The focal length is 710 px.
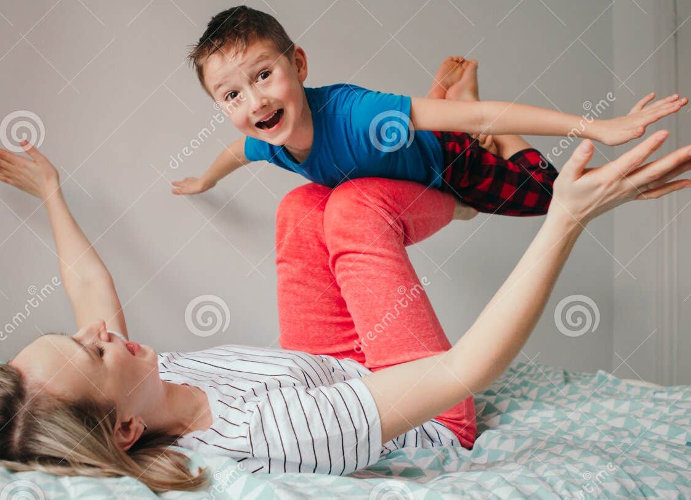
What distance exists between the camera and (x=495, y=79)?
2.53 metres

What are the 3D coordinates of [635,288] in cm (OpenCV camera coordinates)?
(112, 15, 281)

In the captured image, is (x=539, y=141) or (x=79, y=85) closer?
(x=79, y=85)

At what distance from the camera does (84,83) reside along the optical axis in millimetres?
1765

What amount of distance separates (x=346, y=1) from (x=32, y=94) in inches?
39.2

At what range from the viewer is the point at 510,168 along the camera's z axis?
162cm

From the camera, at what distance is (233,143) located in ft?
5.98

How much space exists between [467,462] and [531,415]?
0.34m

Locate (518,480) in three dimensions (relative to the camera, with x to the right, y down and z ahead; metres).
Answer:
(0.22, 0.30, 0.94)

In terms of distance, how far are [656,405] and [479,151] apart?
65 centimetres

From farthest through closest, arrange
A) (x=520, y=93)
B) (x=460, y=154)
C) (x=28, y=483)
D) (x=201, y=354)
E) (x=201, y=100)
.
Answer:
(x=520, y=93), (x=201, y=100), (x=460, y=154), (x=201, y=354), (x=28, y=483)

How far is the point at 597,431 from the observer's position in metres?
1.31

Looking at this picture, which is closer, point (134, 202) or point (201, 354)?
point (201, 354)

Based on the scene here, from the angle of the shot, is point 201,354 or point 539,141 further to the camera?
point 539,141

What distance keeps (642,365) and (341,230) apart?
6.17 ft

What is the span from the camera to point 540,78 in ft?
8.64

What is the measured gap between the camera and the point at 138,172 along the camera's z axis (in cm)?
185

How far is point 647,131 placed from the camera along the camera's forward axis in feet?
8.90

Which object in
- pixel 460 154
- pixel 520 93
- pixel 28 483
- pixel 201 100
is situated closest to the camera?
pixel 28 483

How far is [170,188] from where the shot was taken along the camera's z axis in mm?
1901

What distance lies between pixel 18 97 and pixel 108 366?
98cm

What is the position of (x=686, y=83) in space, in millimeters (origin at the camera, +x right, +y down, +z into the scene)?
(1254, -615, 2687)

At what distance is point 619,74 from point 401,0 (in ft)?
3.38
